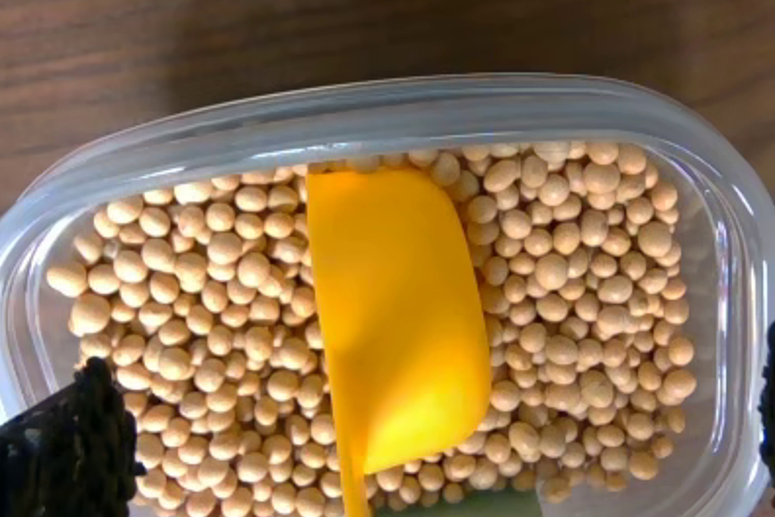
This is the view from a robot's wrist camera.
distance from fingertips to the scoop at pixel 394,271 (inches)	1.5
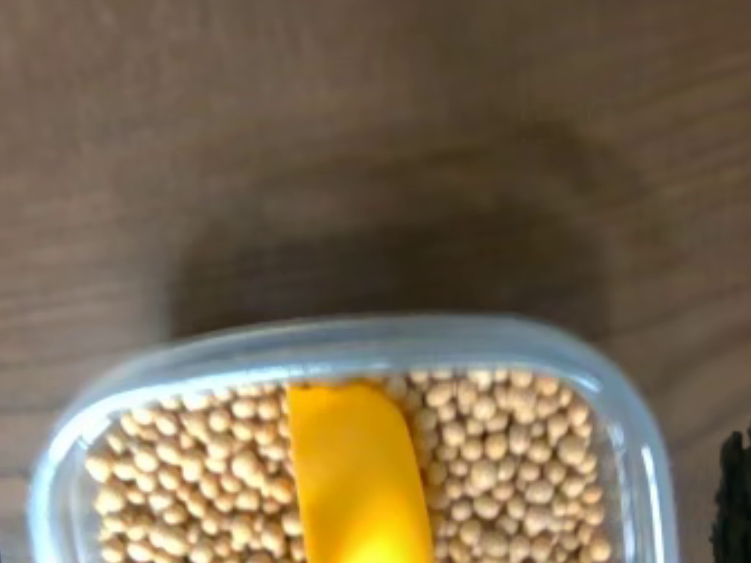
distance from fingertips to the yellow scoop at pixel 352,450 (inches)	3.6
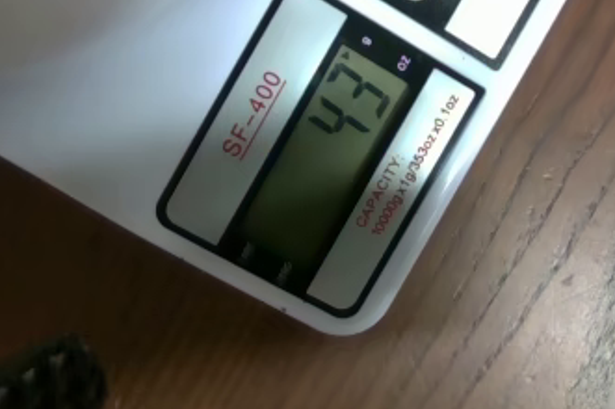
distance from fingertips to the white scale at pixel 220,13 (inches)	3.6
